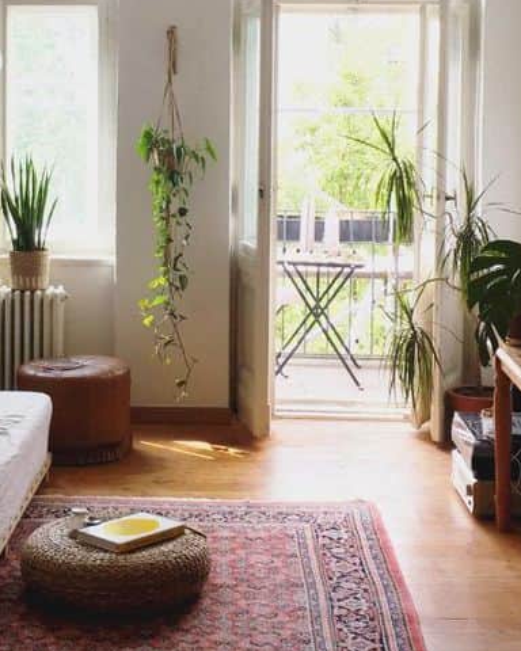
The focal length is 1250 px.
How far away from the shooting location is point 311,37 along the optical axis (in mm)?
6768

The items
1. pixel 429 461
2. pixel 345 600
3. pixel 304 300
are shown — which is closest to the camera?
pixel 345 600

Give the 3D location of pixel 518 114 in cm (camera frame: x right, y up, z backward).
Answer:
(125, 103, -608)

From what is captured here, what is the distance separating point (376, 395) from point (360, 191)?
127 centimetres

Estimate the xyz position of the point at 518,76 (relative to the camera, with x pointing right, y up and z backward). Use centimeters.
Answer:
(125, 121, -606)

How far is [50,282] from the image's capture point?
20.7 ft

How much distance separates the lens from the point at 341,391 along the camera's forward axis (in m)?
7.40

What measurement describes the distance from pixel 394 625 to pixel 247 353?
2.43m

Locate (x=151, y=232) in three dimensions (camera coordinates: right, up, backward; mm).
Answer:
(-541, 460, -6171)

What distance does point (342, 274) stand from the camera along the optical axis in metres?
7.39

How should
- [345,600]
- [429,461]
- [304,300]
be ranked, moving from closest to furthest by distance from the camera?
[345,600], [429,461], [304,300]

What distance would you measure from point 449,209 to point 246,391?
4.42 feet

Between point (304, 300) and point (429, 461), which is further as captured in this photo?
point (304, 300)

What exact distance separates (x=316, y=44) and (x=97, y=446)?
103 inches

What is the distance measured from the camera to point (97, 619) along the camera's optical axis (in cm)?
389

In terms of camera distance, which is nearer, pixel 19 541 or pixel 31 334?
pixel 19 541

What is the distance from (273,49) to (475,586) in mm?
2691

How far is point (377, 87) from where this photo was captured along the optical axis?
278 inches

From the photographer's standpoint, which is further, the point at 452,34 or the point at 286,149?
the point at 286,149

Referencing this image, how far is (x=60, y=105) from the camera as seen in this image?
20.7 feet

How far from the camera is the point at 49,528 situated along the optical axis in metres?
4.12

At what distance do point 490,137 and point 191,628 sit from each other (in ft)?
10.5

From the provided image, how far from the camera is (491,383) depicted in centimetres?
634
